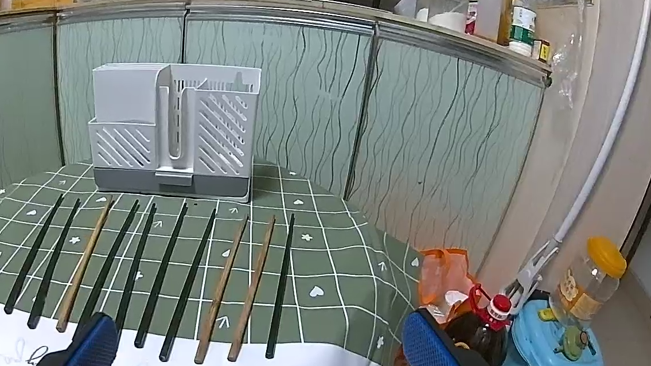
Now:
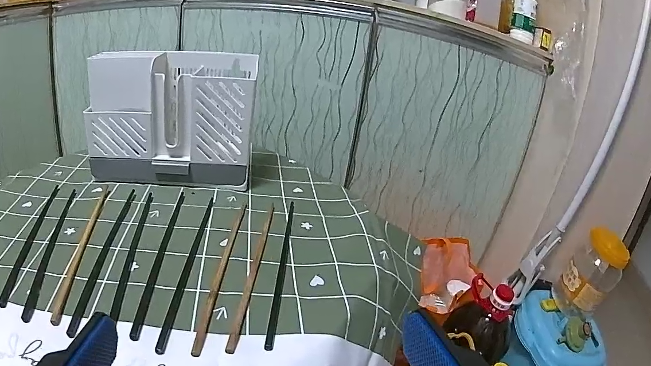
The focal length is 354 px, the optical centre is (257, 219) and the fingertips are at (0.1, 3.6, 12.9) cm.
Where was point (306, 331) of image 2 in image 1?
[306, 340]
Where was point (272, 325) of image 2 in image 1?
[273, 334]
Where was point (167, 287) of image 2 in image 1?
[170, 296]
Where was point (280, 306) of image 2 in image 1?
[280, 315]
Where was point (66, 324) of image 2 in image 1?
[72, 331]
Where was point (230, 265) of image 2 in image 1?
[232, 276]
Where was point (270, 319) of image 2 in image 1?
[271, 328]
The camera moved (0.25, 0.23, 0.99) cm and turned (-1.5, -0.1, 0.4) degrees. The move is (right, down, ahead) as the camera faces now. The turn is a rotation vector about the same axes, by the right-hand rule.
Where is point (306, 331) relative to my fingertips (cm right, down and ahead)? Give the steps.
Same point in image 1: (306, 340)
Lens distortion: small
With the camera's turn undone = (306, 340) rotated by (1.5, 0.1, -0.4) degrees = (307, 329)
Shift in y = 329 − 331 = -2 px, too small to triangulate
Estimated depth ≈ 30.2 cm
Right of the camera ≈ 4.3 cm
Down from the camera ≈ 10.0 cm
Offset = (right, down, depth) − fingertips = (4.3, 10.0, 30.2) − (0.1, 3.6, 12.9) = (4.2, 6.4, 17.3) cm
Would the fingertips close on that exact spot? no
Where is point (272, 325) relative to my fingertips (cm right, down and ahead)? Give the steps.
Same point in image 1: (273, 334)
Lens distortion: small
With the camera's turn undone = (273, 334) rotated by (1.5, 0.1, -0.4) degrees = (274, 324)
Shift in x = 274 − 272 = 2 px, too small to triangulate
Estimated depth ≈ 30.6 cm
Right of the camera ≈ 1.3 cm
Down from the camera ≈ 9.5 cm
Offset = (right, down, depth) − fingertips = (1.3, 9.5, 30.6) − (0.1, 3.6, 12.9) = (1.2, 5.9, 17.7) cm
Would the fingertips close on that exact spot? no
